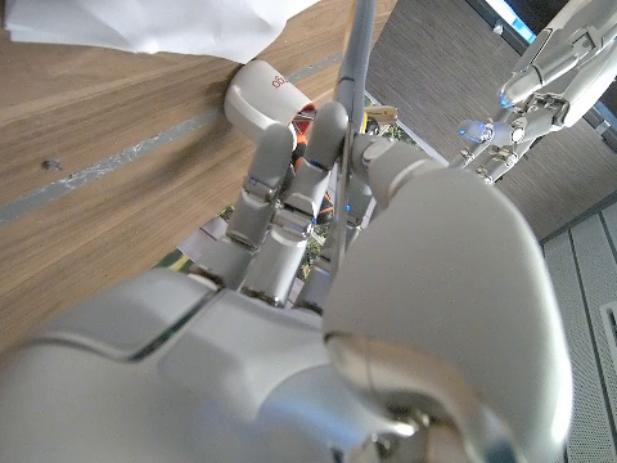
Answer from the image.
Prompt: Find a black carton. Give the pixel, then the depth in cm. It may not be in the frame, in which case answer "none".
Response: none

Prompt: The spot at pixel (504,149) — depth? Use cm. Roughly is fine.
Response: Approximately 27 cm.

